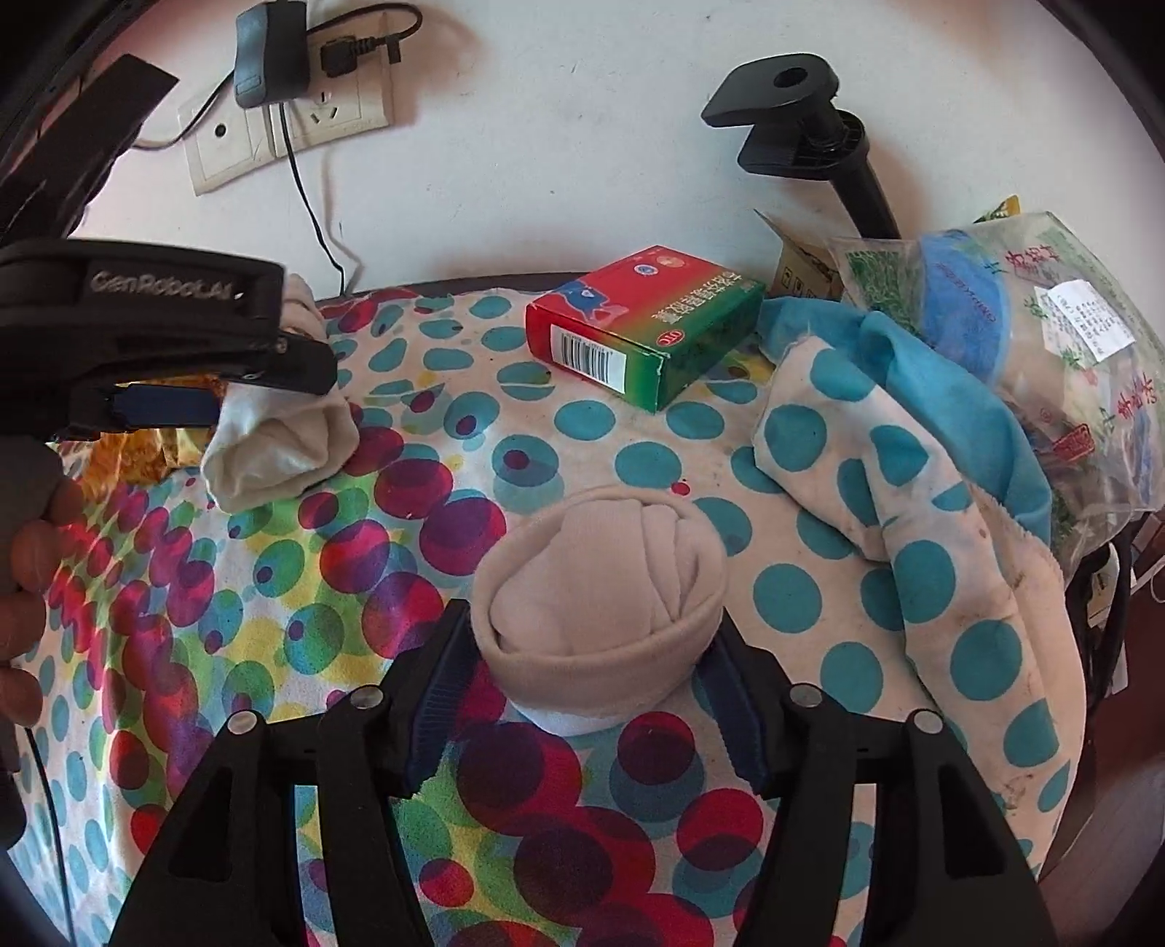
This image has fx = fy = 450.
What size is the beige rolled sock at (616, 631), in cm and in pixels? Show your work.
True span ≈ 6.0 cm
Edges: (558, 502), (652, 709)
Span in the image = √((652 − 558)² + (709 − 502)²) = 227 px
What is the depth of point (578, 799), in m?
0.095
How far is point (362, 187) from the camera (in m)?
0.218
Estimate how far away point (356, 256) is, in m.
0.258
